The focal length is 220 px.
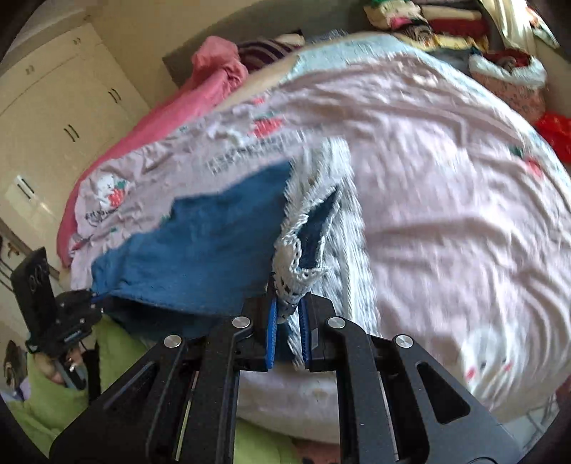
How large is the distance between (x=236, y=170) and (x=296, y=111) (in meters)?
0.193

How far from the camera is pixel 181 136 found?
646mm

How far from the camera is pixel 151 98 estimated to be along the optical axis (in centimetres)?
216.8

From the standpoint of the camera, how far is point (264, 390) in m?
0.157

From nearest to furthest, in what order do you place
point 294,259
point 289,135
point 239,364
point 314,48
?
point 239,364 → point 294,259 → point 289,135 → point 314,48

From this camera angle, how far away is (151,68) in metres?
1.801

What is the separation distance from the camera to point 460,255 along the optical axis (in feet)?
0.459

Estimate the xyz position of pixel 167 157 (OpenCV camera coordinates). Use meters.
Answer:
(-0.356, -0.212, 0.573)

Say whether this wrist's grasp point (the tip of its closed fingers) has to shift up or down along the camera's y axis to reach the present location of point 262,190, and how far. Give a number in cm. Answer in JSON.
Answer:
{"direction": "up", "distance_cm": 8.1}

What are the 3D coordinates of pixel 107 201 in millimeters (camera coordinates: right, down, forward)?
(-602, -89, 562)

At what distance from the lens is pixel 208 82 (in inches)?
35.53

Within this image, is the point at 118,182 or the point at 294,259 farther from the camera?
the point at 118,182

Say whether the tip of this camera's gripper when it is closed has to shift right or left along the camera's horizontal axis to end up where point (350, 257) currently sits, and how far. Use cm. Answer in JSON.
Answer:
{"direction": "right", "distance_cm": 5.5}

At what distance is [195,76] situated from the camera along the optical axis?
1.043 metres

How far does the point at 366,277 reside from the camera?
0.551 feet

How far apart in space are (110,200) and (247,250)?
2.174 feet

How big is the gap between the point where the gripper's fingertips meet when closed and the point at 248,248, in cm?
9.8

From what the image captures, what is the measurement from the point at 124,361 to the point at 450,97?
0.657 metres

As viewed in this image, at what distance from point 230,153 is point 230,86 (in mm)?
806

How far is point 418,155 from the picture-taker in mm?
210

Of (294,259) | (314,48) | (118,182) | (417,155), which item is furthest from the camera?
(314,48)

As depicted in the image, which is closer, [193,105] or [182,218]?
[182,218]

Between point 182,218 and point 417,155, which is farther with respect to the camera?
point 182,218

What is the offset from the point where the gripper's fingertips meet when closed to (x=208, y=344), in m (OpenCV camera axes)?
(-0.027, 0.003, -0.066)

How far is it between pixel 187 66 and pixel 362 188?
245.1 cm

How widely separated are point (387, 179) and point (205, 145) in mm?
454

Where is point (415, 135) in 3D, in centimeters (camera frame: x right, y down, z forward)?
(16.8, -11.9, 23.0)
